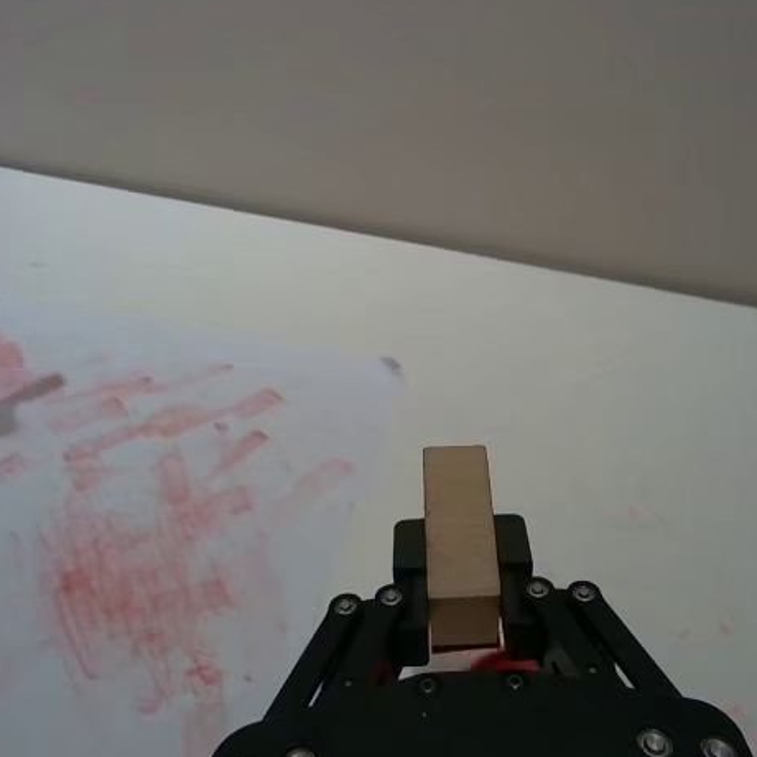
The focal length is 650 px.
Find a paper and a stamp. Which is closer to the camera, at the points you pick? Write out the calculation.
Paper: at (132, 469), depth ≈ 28.4 cm
Stamp: at (463, 543), depth ≈ 15.9 cm
Comparison: 15.9 < 28.4
Closer: stamp
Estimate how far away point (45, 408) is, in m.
0.31
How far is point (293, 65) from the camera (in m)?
0.38
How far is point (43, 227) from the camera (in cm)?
40.8
